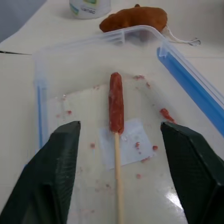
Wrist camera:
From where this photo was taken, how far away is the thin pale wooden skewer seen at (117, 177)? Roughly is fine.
In camera coordinates, the thin pale wooden skewer seen at (117, 177) has a depth of 160 mm.
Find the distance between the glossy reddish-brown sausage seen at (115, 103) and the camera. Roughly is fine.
The depth of the glossy reddish-brown sausage seen at (115, 103) is 207 mm.
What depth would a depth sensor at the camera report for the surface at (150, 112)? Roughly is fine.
The surface at (150, 112) has a depth from the camera of 203 mm.
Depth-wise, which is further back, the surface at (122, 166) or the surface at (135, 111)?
Out of the surface at (122, 166) and the surface at (135, 111), the one further from the camera is the surface at (135, 111).
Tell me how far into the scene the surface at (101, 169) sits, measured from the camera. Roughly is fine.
The surface at (101, 169) is at a depth of 167 mm.
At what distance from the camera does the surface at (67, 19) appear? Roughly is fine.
The range from the camera to the surface at (67, 19) is 410 mm.
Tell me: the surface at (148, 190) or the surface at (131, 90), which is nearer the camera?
Weighing the surface at (148, 190) against the surface at (131, 90) for camera distance, the nearer is the surface at (148, 190).
